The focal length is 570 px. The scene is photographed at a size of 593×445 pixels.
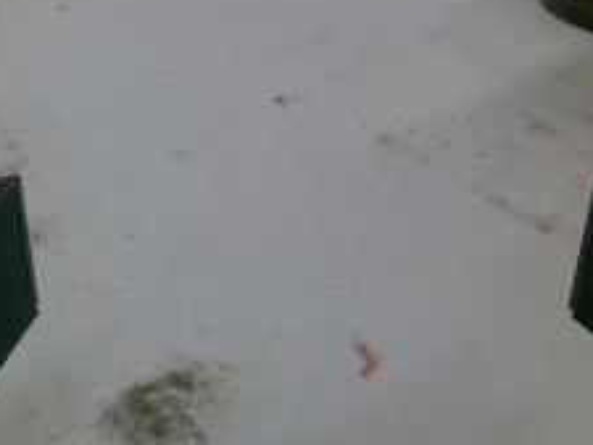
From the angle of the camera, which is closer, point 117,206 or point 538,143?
point 117,206

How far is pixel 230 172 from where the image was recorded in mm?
213

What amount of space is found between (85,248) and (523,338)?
0.435ft

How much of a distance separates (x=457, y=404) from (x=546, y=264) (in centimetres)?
6.9

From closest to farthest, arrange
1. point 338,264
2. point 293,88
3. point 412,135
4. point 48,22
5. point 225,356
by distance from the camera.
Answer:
point 225,356
point 338,264
point 412,135
point 293,88
point 48,22

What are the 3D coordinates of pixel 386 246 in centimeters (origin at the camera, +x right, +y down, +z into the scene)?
(2.9, 0.8, 19.3)

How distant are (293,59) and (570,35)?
0.185 meters

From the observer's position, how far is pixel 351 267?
0.601 feet

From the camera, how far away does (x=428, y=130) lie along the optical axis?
25.3 cm

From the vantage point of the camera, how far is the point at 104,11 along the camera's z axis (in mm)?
317

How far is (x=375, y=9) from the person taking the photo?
362 mm

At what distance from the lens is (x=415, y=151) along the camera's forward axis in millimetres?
239

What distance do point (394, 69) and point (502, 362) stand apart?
178 mm

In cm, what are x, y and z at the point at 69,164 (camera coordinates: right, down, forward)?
(-8.4, -2.2, 20.6)

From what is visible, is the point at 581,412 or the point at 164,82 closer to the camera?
the point at 581,412

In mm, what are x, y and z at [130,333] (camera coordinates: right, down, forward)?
(-45, 30, 154)

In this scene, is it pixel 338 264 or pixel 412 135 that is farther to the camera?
pixel 412 135

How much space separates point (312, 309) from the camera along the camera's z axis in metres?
0.168

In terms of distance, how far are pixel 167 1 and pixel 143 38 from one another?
0.184 ft

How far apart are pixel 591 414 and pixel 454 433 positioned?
0.125 feet

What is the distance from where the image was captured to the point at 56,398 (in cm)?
13.7

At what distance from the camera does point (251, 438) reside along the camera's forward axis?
0.136 metres

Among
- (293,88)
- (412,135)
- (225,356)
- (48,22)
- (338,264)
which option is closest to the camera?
(225,356)
